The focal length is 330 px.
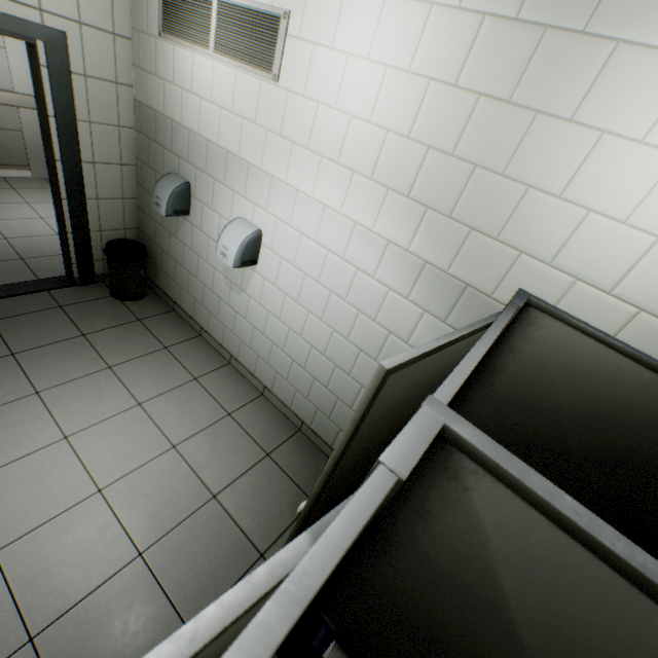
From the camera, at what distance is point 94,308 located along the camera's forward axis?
11.0ft

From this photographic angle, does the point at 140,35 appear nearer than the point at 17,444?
No

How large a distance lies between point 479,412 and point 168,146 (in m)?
3.23

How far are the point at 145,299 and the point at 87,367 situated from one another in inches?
44.1

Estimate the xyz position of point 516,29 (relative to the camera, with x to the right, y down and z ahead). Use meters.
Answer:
(0.74, -1.18, 1.30)

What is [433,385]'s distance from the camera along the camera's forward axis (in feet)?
4.00

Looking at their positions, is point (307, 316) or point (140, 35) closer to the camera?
point (307, 316)

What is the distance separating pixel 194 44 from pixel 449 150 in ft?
6.77

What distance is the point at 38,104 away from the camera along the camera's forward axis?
8.76ft

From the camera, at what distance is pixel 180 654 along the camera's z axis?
0.32 metres

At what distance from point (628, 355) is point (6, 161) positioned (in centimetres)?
746

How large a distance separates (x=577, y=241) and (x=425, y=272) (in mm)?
676

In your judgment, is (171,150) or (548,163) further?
(171,150)

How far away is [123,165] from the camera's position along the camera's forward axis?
10.6 ft

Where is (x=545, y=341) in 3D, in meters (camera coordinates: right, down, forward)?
(0.97, 0.06, 1.47)

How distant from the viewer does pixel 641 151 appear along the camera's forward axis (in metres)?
1.19

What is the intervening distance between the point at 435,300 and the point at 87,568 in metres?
2.41

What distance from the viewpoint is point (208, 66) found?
2332mm

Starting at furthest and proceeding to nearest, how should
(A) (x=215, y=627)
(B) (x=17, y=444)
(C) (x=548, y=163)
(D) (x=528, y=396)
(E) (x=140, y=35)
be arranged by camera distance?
(E) (x=140, y=35), (B) (x=17, y=444), (D) (x=528, y=396), (C) (x=548, y=163), (A) (x=215, y=627)

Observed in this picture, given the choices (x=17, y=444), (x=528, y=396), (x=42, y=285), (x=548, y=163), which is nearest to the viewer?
(x=548, y=163)

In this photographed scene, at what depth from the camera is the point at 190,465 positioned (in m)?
2.41

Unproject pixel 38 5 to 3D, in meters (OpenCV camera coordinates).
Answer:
(-2.03, -2.26, 2.29)

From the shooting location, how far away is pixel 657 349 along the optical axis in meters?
1.33
